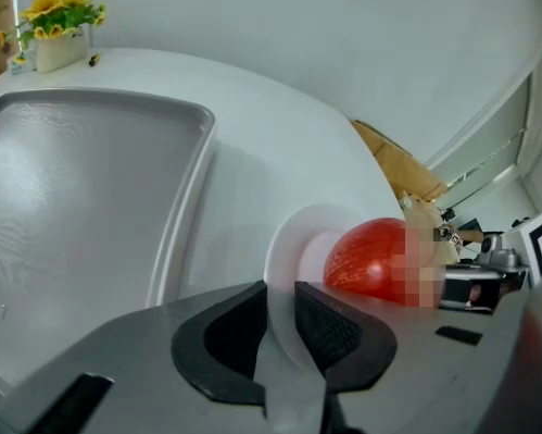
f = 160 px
If you measured from the camera, how much farther would the spot at <407, 119> be than the spot at <127, 244>? (in millimetres)
=> 516
what depth is the spot at <291, 61> at
(in millimetres)
=> 394
Report the depth value at the spot at <268, 227>. (in millimetres)
=> 135
Say how much deeper the spot at <241, 126> sits than the spot at <248, 281>. (in millimetres)
=> 81
At what distance from the camera does the spot at <153, 127> appear? (in millimetres)
=> 121
